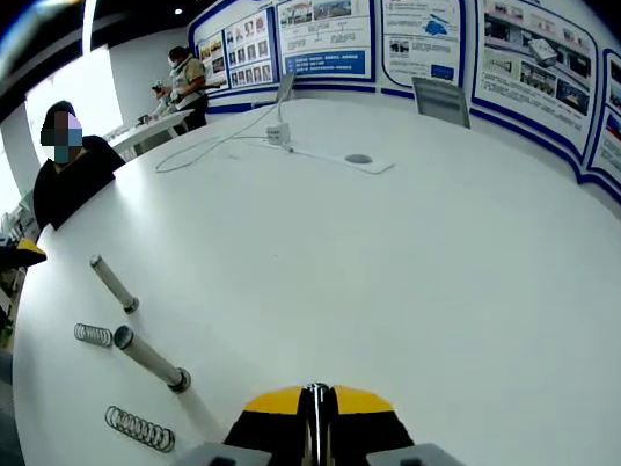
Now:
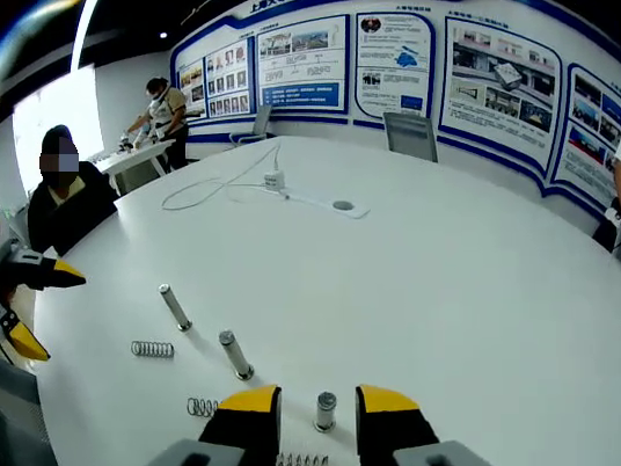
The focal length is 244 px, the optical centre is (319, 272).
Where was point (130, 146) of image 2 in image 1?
[148, 119]
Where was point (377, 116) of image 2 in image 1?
[406, 85]
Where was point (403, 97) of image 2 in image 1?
[433, 67]
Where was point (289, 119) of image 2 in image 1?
[313, 88]
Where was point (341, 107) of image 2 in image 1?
[368, 75]
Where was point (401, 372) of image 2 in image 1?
[417, 413]
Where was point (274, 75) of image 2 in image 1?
[296, 44]
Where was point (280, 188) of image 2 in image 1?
[284, 141]
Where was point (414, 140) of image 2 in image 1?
[446, 111]
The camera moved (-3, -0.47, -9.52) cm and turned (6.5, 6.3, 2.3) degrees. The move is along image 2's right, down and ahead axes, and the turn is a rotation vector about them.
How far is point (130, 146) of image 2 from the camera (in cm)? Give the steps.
Match in image 1: (148, 119)
Lens distortion: too large to triangulate
Depth ≈ 196.0 cm
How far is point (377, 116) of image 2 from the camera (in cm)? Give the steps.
Match in image 1: (406, 85)
Lens distortion: too large to triangulate
Depth ≈ 179.2 cm
